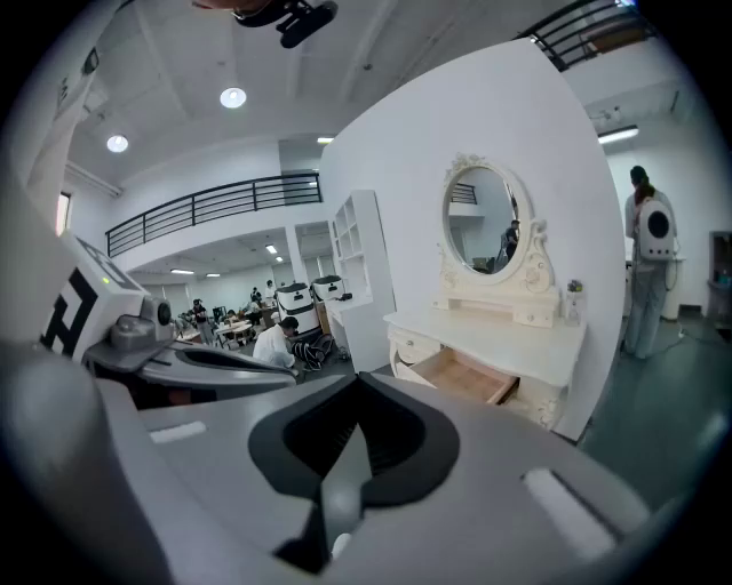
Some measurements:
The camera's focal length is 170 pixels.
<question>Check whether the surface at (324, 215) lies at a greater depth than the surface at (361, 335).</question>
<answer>Yes.</answer>
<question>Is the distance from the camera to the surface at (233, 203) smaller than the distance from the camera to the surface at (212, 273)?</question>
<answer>Yes.</answer>
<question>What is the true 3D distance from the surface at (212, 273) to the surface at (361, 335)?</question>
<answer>Approximately 5.07 m.</answer>
